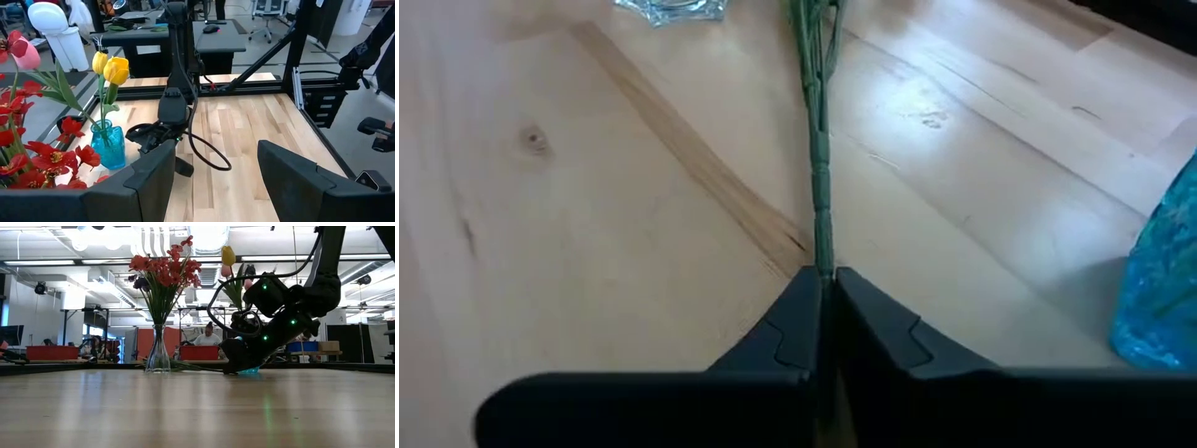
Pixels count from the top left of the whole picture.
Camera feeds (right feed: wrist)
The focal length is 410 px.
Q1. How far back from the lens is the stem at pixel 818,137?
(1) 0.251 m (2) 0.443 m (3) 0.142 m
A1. 3

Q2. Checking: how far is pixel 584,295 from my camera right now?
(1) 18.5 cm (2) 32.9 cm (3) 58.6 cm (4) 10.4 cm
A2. 4

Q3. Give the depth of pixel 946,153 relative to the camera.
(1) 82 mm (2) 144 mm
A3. 2

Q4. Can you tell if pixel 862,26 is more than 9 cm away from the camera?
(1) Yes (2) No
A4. 1

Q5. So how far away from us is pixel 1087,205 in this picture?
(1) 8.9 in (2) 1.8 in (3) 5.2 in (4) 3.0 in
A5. 3

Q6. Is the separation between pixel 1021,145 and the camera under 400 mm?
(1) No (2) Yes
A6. 2

